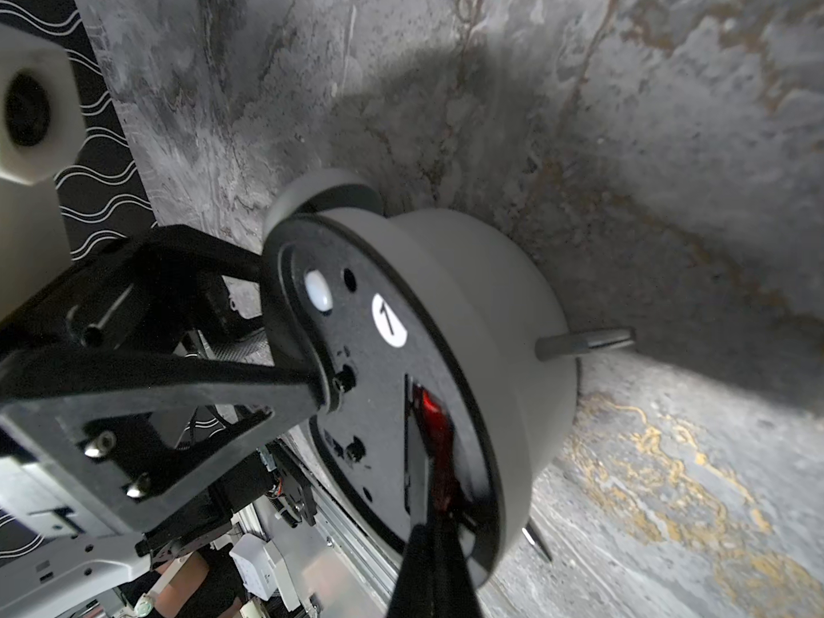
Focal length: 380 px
1. Gripper pointing at the battery at (434,423) with under 50 millimeters of offset from its axis?
a: No
b: Yes
b
2. What is the depth gap between the gripper fingertips and the battery at (434,423), along the approach direction only?
12 millimeters
